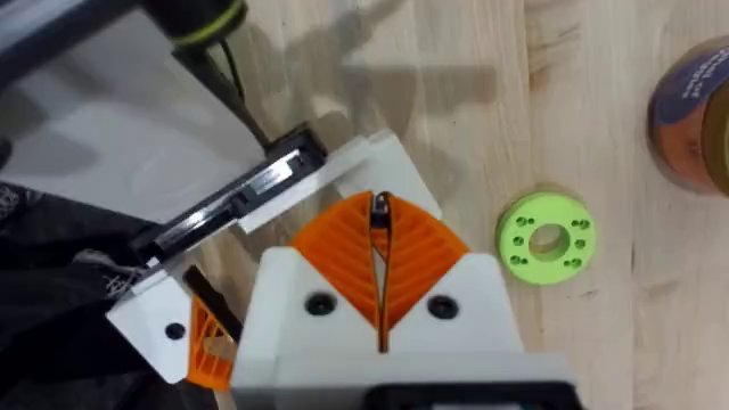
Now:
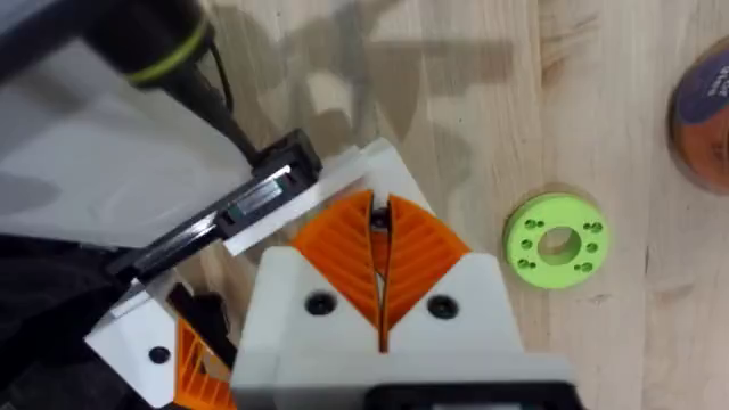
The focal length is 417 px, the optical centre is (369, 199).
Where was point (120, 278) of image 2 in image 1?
[142, 253]
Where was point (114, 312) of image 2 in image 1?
[134, 290]
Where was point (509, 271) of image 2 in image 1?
[505, 270]
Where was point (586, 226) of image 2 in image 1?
[574, 223]
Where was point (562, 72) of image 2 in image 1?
[548, 78]
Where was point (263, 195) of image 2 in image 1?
[275, 176]
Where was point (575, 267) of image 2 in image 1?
[565, 263]
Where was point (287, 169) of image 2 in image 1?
[296, 152]
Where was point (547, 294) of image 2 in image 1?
[538, 290]
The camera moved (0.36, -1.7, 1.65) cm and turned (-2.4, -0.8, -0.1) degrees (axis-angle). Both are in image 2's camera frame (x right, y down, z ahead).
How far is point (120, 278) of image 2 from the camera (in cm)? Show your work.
In image 1: (142, 253)
Lens distortion: small
With the camera's turn undone = (142, 253) rotated by (2.4, 0.8, 0.1) degrees = (150, 235)
Shift in y = 235 − 278 = -43 px
Pixels from centre = 235 − 199 = 36 px
Depth = (focal length × move down − pixels from centre × move ahead) ÷ shift = (417 × (-1.7) − 36 × 1.65) ÷ (-43) = (-708.9 − 59.4) ÷ (-43) = -768.3 ÷ (-43) = 17.9 cm
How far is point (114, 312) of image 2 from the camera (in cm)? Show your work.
In image 1: (134, 290)
Lens distortion: small
With the camera's turn undone = (134, 290) rotated by (2.4, 0.8, 0.1) degrees = (143, 271)
Shift in y = 271 − 312 = -41 px
Pixels from centre = 271 − 199 = 72 px
Depth = (focal length × move down − pixels from centre × move ahead) ÷ shift = (417 × (-1.7) − 72 × 1.65) ÷ (-41) = (-708.9 − 118.8) ÷ (-41) = -827.7 ÷ (-41) = 20.2 cm
